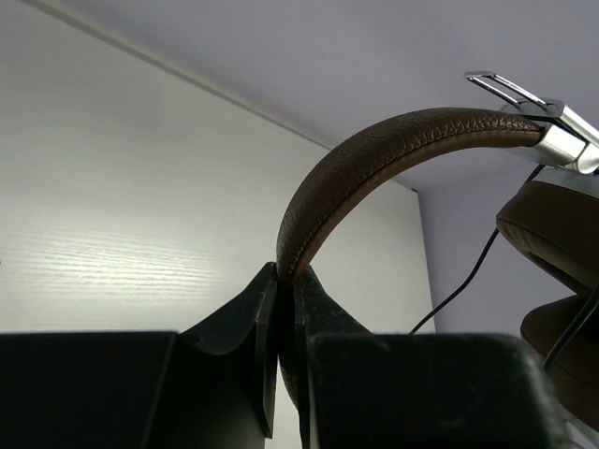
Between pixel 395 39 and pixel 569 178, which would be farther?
pixel 395 39

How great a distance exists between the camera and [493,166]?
2.735 feet

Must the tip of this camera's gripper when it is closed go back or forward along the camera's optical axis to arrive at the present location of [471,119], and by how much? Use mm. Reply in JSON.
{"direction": "back", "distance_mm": 36}

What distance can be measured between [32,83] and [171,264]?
0.23 m

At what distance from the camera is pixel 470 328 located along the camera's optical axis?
81.6cm

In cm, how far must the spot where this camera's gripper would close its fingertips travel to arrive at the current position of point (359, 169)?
5.5

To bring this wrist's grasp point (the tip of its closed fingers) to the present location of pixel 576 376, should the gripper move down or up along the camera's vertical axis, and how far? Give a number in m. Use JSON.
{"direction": "down", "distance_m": 0.046}

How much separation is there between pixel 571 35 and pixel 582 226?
1.612ft

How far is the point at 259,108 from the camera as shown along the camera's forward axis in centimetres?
60.0

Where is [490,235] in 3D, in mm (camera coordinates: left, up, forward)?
(-420, -12, 811)

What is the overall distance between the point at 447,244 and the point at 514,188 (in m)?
0.19

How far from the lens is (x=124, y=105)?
0.43 metres

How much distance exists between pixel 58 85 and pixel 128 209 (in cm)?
14.7

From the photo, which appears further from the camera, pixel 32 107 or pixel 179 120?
pixel 179 120

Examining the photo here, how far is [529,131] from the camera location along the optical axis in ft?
0.39

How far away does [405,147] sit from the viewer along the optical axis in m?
0.11

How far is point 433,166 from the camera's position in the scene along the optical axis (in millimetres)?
843

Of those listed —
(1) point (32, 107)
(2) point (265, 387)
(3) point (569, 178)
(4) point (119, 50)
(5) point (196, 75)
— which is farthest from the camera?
(5) point (196, 75)

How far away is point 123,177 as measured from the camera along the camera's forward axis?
411mm

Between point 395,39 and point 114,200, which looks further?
point 395,39

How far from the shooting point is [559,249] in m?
0.14

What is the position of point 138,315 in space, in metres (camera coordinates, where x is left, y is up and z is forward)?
(0.175, -0.092, 0.389)

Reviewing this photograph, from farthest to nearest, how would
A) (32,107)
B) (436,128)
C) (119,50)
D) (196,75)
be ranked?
(196,75), (119,50), (32,107), (436,128)

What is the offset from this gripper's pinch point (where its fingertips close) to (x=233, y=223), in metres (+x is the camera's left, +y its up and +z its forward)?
(0.089, 0.025, 0.359)

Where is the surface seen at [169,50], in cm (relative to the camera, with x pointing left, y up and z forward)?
(17.5, 23.6, 48.0)

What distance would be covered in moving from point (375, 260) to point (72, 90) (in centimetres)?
56.9

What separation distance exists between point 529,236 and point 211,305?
1.236 feet
